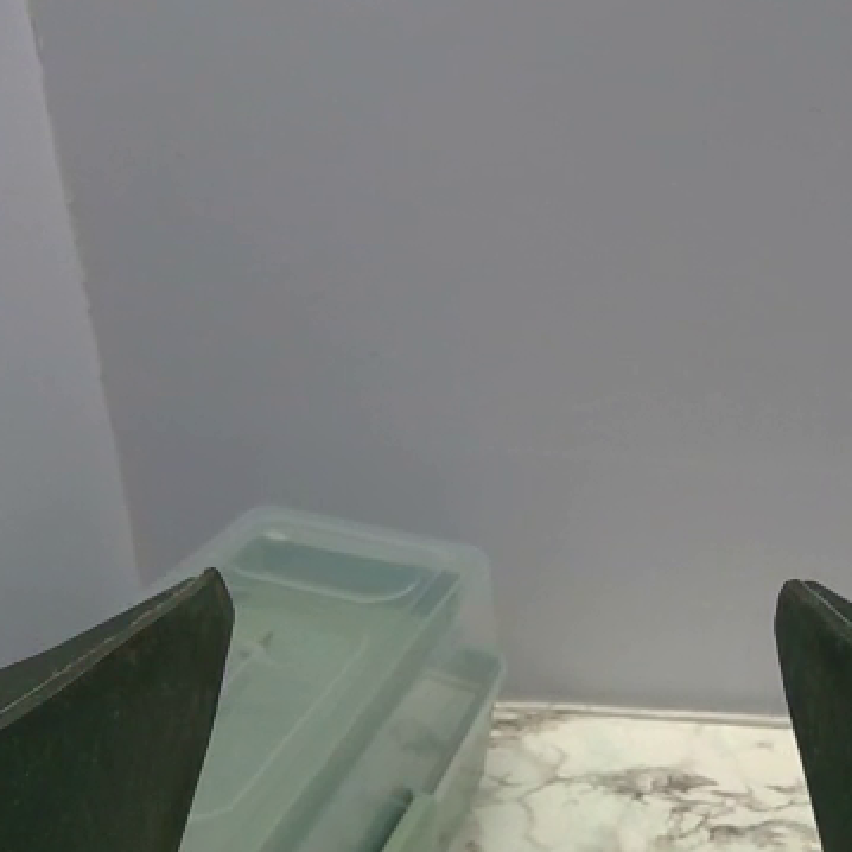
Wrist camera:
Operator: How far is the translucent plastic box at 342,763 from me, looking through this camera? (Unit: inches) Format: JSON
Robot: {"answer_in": 18.5}
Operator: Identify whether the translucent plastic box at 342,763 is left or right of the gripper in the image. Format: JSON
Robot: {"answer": "left"}
